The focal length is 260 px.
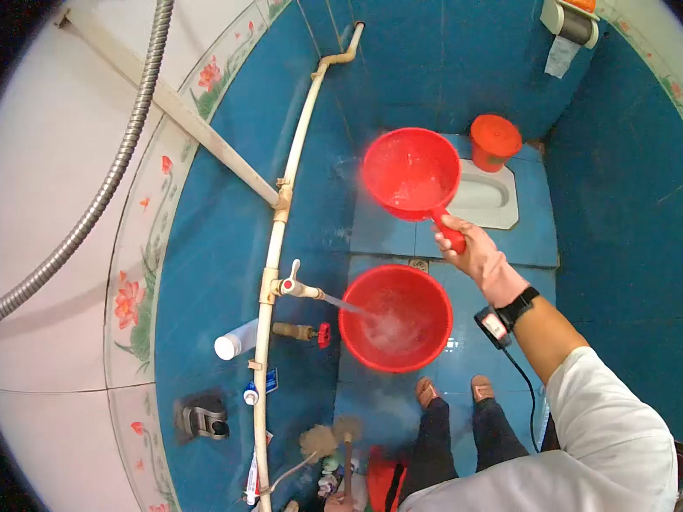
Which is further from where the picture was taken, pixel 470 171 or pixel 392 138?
pixel 470 171

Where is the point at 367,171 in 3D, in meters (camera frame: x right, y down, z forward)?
(0.056, -0.188, 0.555)

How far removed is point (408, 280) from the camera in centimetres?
83.8

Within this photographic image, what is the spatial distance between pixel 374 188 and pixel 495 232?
2.787 feet

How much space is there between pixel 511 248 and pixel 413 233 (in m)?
0.486

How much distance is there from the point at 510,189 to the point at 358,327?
994 millimetres

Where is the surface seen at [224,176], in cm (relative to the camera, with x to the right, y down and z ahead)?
(-18.9, -12.8, 37.6)

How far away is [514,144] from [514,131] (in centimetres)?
8.7

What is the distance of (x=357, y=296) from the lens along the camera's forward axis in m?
0.846

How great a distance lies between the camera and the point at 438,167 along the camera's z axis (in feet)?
1.943

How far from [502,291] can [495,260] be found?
0.050 meters

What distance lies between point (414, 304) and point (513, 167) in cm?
90.2

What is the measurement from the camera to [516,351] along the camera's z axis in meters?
0.307

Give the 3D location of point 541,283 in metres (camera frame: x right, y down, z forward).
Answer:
(0.928, 0.118, 0.950)

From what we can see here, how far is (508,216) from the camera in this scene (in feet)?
3.472

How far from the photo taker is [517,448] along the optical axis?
53.8 cm

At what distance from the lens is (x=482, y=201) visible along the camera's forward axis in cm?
114.0

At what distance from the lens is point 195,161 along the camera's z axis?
307 millimetres

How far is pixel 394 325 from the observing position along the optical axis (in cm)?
95.9
